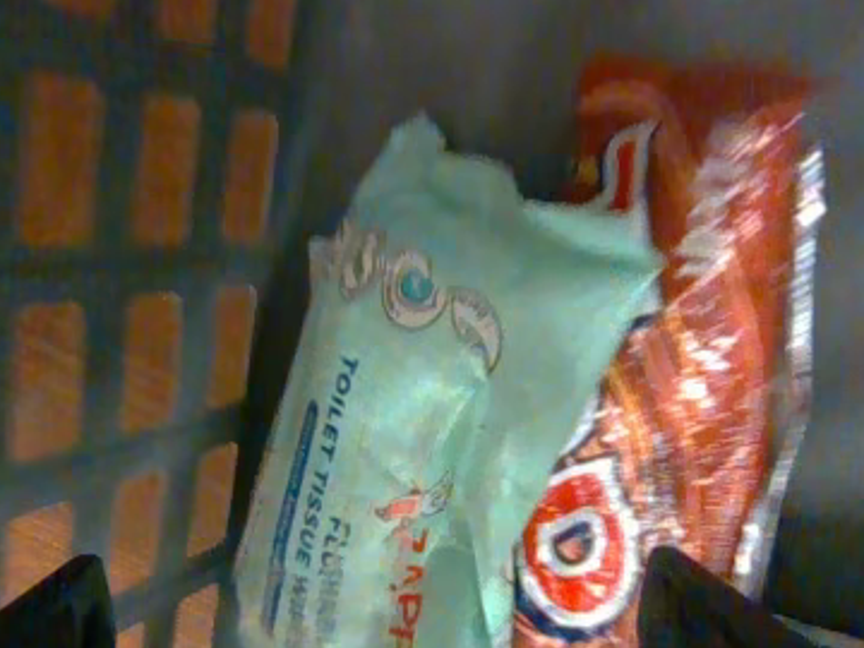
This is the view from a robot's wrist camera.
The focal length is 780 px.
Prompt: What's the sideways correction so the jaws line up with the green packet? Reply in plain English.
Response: The lateral offset of the green packet from the gripper fingertips is 1.9 centimetres right.

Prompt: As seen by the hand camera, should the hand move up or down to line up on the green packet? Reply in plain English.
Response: In the wrist camera image, pointing straight at the green packet requires the gripper to move up.

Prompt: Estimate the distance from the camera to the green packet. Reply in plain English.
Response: Looking through the camera, the green packet is about 14.1 centimetres away.

